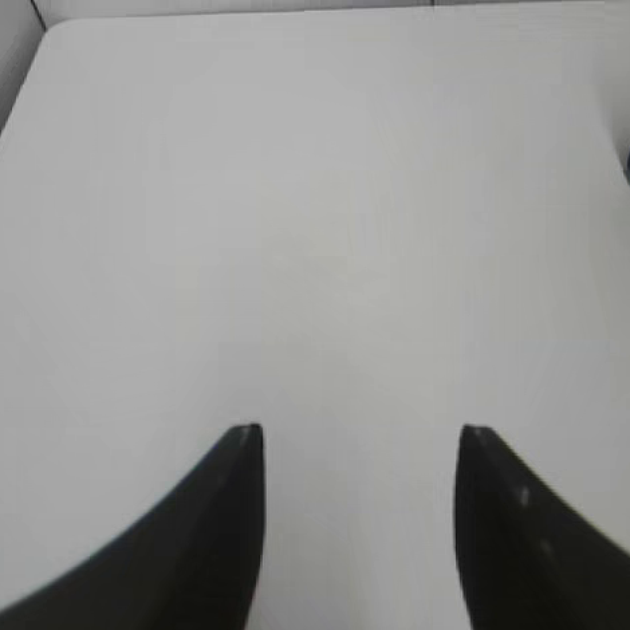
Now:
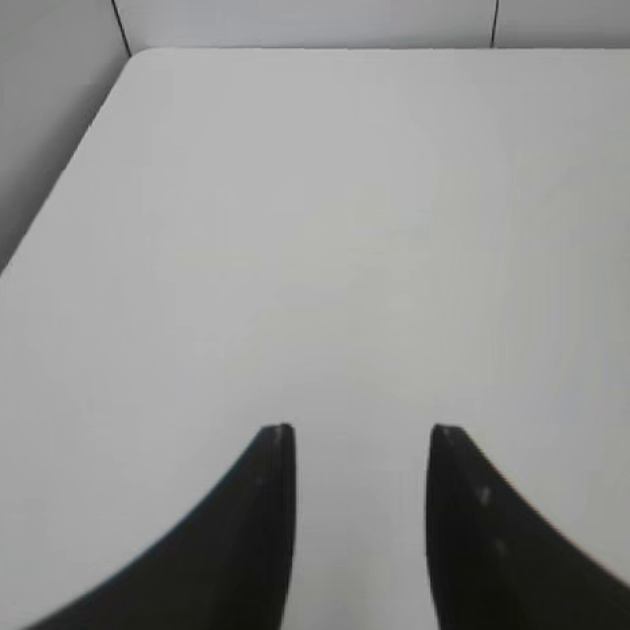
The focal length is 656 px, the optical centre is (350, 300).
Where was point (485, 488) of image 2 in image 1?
on the gripper
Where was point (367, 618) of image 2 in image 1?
out of view
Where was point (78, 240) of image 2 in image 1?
[9, 249]
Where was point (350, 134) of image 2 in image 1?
[295, 109]
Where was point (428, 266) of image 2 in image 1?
[385, 255]
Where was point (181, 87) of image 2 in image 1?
[107, 62]
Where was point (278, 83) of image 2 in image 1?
[212, 52]
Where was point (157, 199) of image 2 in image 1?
[92, 195]
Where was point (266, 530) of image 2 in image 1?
on the gripper
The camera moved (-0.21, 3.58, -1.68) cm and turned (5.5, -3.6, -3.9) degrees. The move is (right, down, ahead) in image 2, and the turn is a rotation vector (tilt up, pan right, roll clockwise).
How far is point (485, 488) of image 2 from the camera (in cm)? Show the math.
Same point in image 1: it moves with the camera, so can't triangulate
Depth by eye ≈ 9.3 cm
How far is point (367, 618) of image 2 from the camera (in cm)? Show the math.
Same point in image 1: out of view, so can't triangulate
Depth by eye ≈ 28.0 cm
